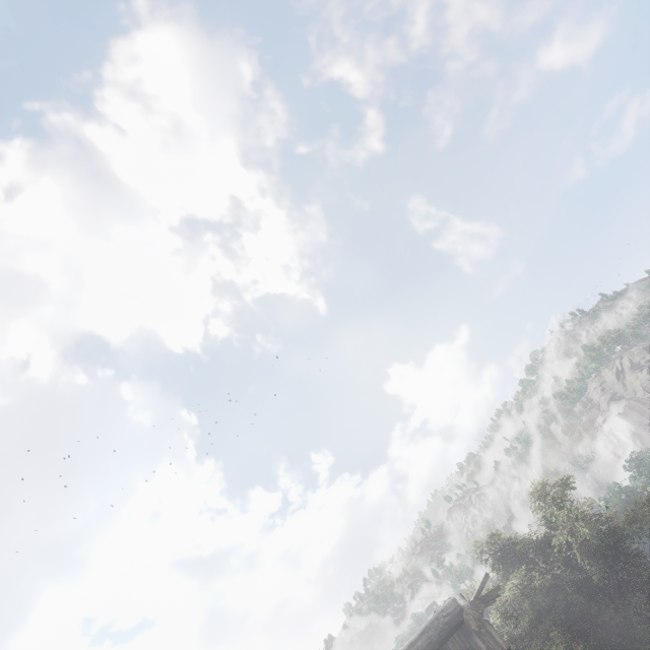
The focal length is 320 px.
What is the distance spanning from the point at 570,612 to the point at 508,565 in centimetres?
488

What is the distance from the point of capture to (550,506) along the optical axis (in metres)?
18.8

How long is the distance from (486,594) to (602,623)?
10225 mm

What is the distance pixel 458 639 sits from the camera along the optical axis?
7.71 m

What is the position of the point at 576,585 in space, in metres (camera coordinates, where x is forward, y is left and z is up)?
(16.92, -13.09, -13.56)

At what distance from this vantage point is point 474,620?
25.5ft

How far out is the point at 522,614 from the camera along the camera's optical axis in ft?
49.9

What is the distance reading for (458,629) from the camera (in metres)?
7.82

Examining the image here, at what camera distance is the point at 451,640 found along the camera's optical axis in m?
7.74

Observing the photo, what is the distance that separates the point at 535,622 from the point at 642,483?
59.1 metres

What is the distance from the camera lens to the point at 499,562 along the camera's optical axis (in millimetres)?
19734

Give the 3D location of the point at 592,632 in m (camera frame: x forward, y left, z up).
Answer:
(14.79, -12.18, -13.98)

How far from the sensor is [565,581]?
15.9 metres

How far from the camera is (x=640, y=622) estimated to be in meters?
14.4

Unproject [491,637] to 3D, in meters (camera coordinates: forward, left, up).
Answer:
(7.56, -3.86, -7.26)

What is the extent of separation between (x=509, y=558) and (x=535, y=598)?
3.40 meters
